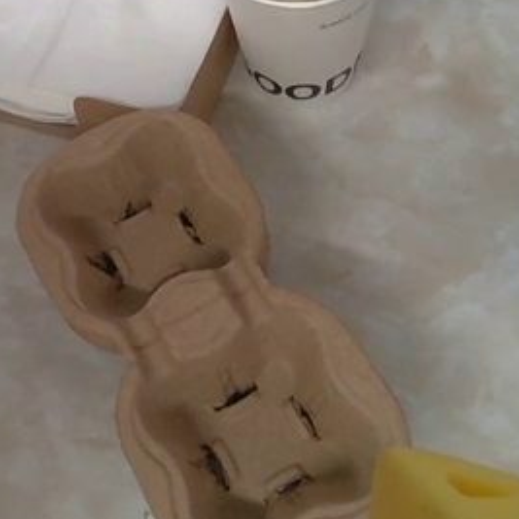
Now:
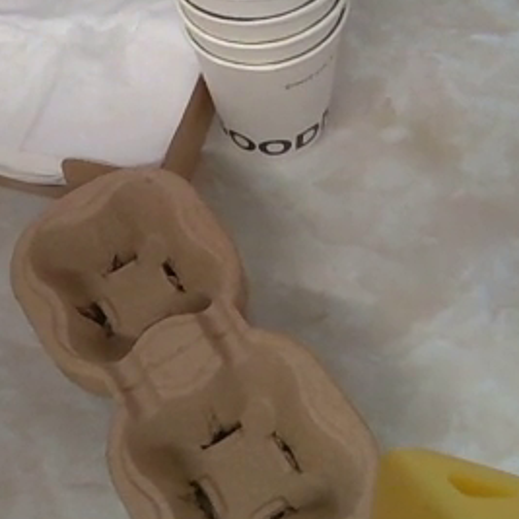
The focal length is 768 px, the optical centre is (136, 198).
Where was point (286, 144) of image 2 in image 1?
[315, 89]
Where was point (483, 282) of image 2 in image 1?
out of view
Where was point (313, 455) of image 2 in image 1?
[334, 423]
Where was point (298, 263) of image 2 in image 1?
[322, 217]
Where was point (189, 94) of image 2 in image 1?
[213, 31]
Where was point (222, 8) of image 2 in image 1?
out of view
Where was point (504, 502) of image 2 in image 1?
on the gripper
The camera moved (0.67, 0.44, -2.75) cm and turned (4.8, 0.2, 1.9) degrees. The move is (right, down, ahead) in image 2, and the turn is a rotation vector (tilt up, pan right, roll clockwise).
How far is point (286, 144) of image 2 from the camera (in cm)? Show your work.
In image 1: (315, 89)
Lens distortion: small
Corrected for the turn = (315, 89) rotated by (-4.8, -0.2, -1.9) degrees = (308, 148)
Parallax in x = 308 - 286 = 22 px
Pixels from centre = 308 - 136 = 172 px
Depth = (focal length * move right - pixels from centre * move ahead) / parallax = (768 * 0.67 - 172 * (-2.75)) / 22 = (514.56 - (-473)) / 22 = 987.56 / 22 = 44.9 cm
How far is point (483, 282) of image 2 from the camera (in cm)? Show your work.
In image 1: out of view, so can't triangulate
Depth by eye ~ 41.2 cm
